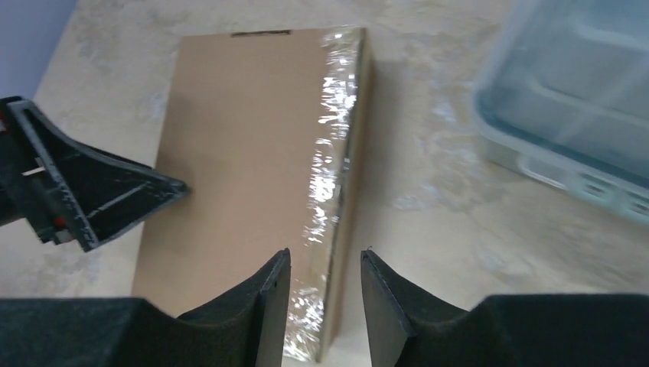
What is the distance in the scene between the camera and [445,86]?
29.9 cm

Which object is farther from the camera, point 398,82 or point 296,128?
point 398,82

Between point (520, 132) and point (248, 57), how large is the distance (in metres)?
0.224

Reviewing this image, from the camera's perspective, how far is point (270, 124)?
0.899ft

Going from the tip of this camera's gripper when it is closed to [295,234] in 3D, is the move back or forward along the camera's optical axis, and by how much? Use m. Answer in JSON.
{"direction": "forward", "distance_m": 0.108}

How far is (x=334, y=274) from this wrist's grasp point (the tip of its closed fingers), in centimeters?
11.4

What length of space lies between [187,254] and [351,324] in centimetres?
15.6

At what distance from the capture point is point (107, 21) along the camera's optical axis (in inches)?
17.41

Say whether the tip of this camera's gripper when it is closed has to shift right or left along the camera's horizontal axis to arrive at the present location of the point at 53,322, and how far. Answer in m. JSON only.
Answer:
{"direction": "left", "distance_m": 0.026}

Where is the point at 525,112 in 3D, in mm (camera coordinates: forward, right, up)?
(163, 96, 38)

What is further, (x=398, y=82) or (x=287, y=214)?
(x=398, y=82)

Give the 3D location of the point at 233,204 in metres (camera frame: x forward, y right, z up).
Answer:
(0.276, -0.080, -0.014)

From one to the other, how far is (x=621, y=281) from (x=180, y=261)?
1.137 feet

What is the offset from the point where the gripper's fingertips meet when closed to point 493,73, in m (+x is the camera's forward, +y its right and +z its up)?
(0.026, 0.088, 0.086)

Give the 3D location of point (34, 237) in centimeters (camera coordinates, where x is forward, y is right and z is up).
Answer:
(43.2, -39.1, -6.5)

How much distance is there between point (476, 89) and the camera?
0.605 ft

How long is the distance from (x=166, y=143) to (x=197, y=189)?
5.8 centimetres

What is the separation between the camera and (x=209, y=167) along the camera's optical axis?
0.287 m

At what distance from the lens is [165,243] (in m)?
0.291

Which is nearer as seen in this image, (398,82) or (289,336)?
(289,336)

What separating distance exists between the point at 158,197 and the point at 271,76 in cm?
13.5

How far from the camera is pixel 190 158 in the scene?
29.5cm

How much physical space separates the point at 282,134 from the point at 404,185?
11.7 centimetres

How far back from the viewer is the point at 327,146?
25.6 centimetres

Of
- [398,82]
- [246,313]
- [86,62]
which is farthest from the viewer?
[86,62]

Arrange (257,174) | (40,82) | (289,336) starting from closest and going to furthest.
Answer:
(289,336) < (257,174) < (40,82)

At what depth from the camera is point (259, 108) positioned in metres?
0.279
